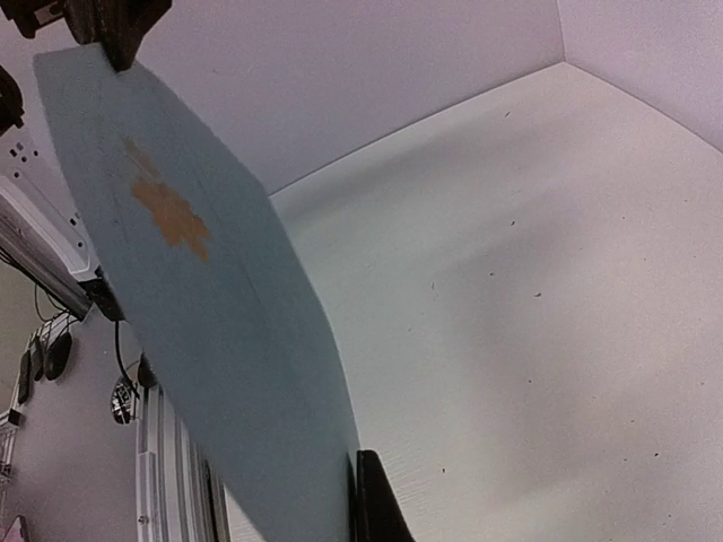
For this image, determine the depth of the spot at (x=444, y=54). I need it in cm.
It's roughly 54.0 cm from the lens.
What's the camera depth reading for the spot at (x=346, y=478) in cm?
7.9 cm.
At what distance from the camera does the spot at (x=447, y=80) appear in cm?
Its depth is about 57.2 cm.
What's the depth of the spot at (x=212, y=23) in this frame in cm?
Roughly 43.3 cm.
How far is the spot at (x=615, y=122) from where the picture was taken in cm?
43.4 cm or so.
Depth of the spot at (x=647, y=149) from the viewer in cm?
Looks like 38.4 cm.
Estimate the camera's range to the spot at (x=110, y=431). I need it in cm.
Looks like 43.3 cm.
